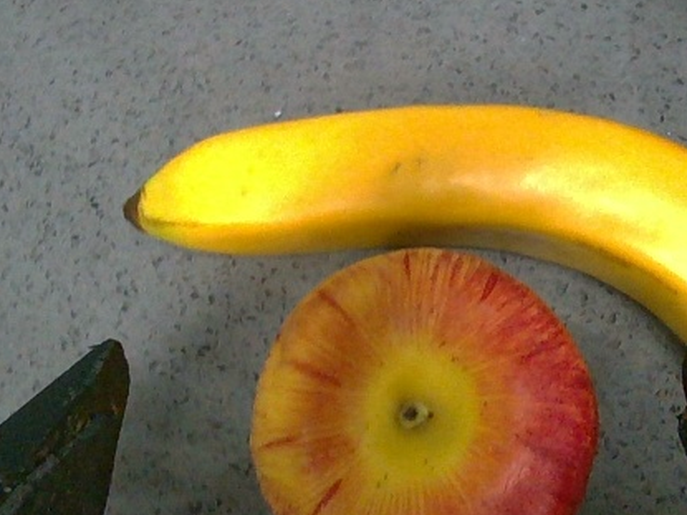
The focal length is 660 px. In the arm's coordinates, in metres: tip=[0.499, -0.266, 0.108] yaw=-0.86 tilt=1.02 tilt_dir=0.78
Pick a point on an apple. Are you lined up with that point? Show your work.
Apple: pixel (426, 426)
Going straight down, the gripper lands at: (392, 375)
Gap right in the image ≈ 0.005 m
Gap up in the image ≈ -0.008 m
Image right, in the arm's axes = (cos(yaw), sin(yaw)) = (cos(-0.86), sin(-0.86)) = (0.652, -0.758)
Image up, in the arm's axes = (-sin(yaw), cos(yaw)) = (0.758, 0.652)
Move = gap right × image right + gap up × image up = 0.005 × (0.652, -0.758) + (-0.008) × (0.758, 0.652) = (-0.003, -0.009) m
New position = tip + move = (0.499, -0.266) + (-0.003, -0.009) = (0.496, -0.275) m
Length of the move = √((-0.003)² + (-0.009)²) = 0.009 m
Lined up (within 0.02 m)? 0.009 < 0.02, so yes
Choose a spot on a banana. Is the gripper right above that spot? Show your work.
Banana: pixel (500, 194)
Going straight down, the gripper lands at: (392, 375)
Gap right in the image ≈ 0.027 m
Gap up in the image ≈ 0.050 m
Image right, in the arm's axes = (cos(yaw), sin(yaw)) = (cos(-0.86), sin(-0.86)) = (0.652, -0.758)
Image up, in the arm's axes = (-sin(yaw), cos(yaw)) = (0.758, 0.652)
Move = gap right × image right + gap up × image up = 0.027 × (0.652, -0.758) + 0.050 × (0.758, 0.652) = (0.056, 0.012) m
New position = tip + move = (0.499, -0.266) + (0.056, 0.012) = (0.555, -0.254) m
Length of the move = √(0.056² + 0.012²) = 0.057 m
Lined up (within 0.02 m)? 0.057 ≥ 0.02, so no
